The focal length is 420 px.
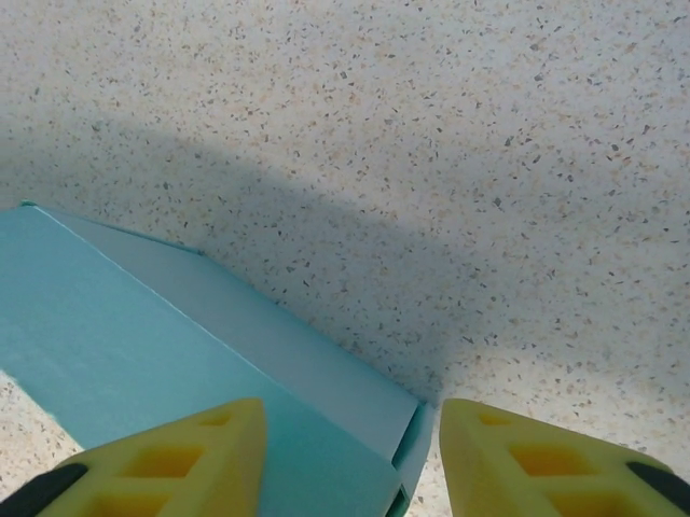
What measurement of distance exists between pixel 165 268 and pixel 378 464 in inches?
4.35

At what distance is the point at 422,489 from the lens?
0.631 ft

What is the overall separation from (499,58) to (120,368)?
0.727 feet

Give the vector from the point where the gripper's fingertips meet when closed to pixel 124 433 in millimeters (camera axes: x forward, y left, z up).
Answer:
(15, 59, -10)

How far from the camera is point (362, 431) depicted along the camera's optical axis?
110 millimetres

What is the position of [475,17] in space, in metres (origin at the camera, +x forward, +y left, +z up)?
(0.225, -0.070, 0.132)

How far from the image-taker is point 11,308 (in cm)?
12.5

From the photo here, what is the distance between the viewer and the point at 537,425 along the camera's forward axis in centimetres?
7.6

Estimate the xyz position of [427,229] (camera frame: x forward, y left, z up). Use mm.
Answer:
(212, -41, 17)

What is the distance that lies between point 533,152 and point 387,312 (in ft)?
0.350

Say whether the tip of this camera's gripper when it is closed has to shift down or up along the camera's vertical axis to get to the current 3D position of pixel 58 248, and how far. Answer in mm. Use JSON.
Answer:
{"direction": "up", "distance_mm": 39}

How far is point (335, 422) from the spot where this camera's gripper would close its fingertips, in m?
0.014

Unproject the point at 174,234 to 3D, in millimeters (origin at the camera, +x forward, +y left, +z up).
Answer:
(247, 101, 17)

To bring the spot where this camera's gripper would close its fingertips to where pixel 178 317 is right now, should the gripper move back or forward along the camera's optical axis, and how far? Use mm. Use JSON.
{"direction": "forward", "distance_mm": 27}

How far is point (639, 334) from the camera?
18.2 cm

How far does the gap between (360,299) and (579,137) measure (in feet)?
0.435

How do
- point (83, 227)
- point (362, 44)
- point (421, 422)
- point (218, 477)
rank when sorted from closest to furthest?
point (218, 477) → point (83, 227) → point (421, 422) → point (362, 44)

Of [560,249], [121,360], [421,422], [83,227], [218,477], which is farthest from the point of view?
[560,249]

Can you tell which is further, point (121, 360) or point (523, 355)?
point (523, 355)

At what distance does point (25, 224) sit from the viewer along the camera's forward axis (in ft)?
0.449

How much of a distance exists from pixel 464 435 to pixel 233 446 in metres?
0.041

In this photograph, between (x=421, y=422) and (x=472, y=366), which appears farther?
(x=472, y=366)

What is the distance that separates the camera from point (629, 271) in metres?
0.187

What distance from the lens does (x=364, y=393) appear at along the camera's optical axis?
0.504ft

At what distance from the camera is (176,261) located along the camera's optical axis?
0.618 feet

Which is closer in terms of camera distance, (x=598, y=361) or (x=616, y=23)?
(x=598, y=361)

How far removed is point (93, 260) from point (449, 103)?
0.591 feet
